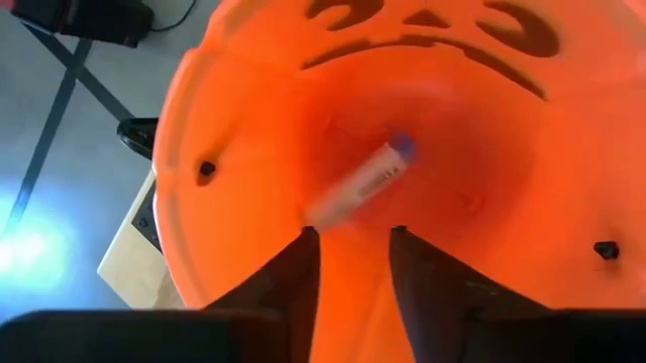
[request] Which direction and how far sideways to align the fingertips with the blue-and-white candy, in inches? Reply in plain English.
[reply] The sideways correction needed to align the end effector with the blue-and-white candy is 0.5 in to the right.
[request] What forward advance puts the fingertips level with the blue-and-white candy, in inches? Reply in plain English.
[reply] Looking down the gripper's axis, the fingertips are behind the blue-and-white candy by 4.6 in.
